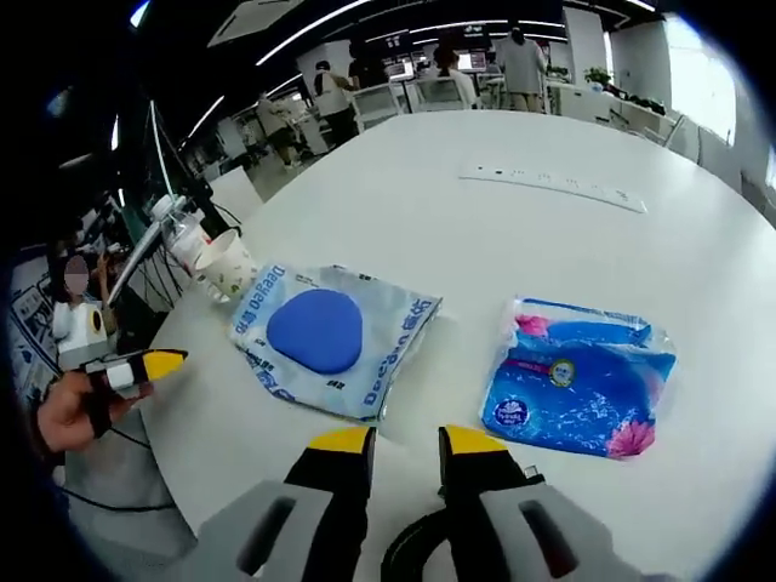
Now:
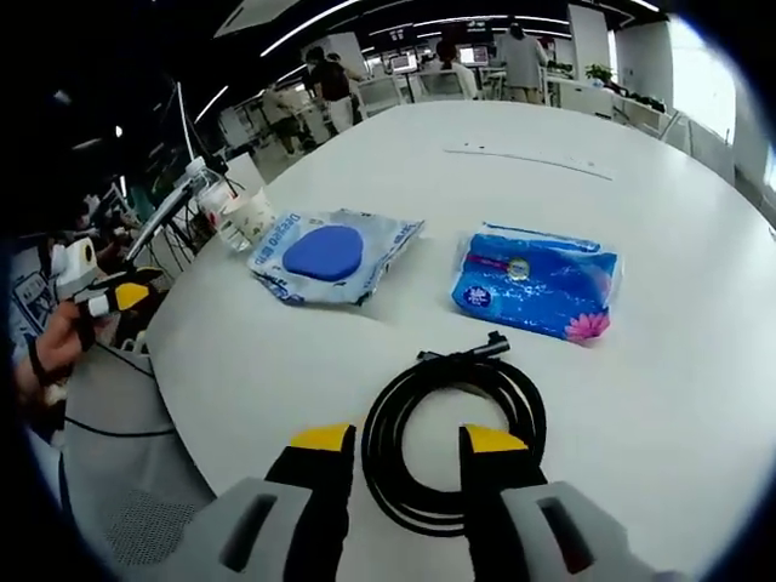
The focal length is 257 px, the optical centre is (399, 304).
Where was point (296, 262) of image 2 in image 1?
[282, 340]
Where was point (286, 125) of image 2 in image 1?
[283, 135]
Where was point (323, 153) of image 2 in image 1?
[312, 177]
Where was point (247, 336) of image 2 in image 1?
[236, 427]
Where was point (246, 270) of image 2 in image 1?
[228, 337]
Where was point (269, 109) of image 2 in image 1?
[266, 119]
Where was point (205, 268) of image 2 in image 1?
[188, 317]
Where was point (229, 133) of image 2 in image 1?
[227, 144]
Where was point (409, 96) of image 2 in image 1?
[406, 105]
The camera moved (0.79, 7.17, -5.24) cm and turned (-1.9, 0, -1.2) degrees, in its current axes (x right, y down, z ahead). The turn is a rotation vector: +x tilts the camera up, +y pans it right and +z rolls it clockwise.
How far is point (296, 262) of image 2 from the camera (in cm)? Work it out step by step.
In image 1: (282, 340)
Lens distortion: too large to triangulate
Depth: about 27.2 cm
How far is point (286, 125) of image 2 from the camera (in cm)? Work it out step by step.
In image 1: (283, 135)
Lens distortion: too large to triangulate
Depth: about 323.9 cm
